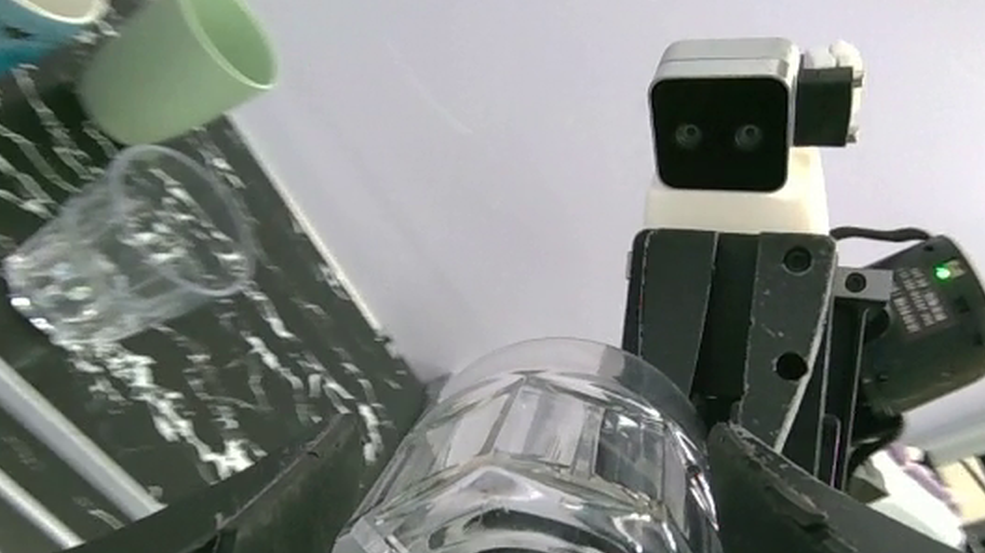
As the wrist camera sees it, which direction, left or right, takes the gripper away from contact with the green tumbler?
A: right B: left
Answer:
A
If you swept your gaze across the photo from one side edge to the other, which edge, left or right, should you start from to reach the green tumbler as early as possible?
A: right B: left
Answer:
B
